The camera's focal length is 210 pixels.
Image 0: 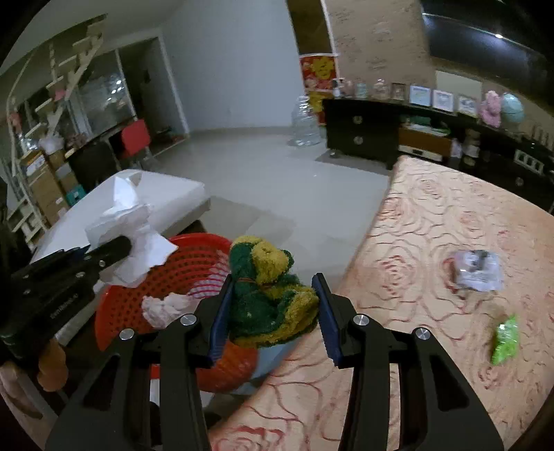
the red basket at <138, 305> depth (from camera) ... 25.8 centimetres
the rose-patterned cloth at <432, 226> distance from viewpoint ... 28.5 centimetres
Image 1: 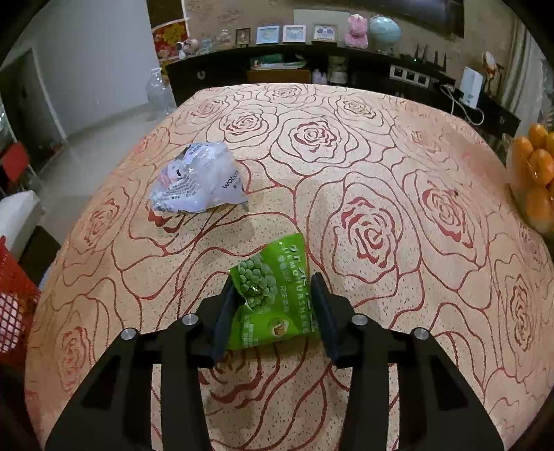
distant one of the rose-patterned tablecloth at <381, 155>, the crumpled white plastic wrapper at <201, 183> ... the rose-patterned tablecloth
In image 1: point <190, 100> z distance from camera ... 36.6 centimetres
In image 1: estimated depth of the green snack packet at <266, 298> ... 10.5 centimetres
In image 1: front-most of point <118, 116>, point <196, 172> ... point <196, 172>
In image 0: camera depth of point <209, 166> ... 180.5 centimetres
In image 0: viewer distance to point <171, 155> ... 257.6 centimetres
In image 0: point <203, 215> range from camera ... 120.6 centimetres
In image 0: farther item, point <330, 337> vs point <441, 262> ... point <441, 262>
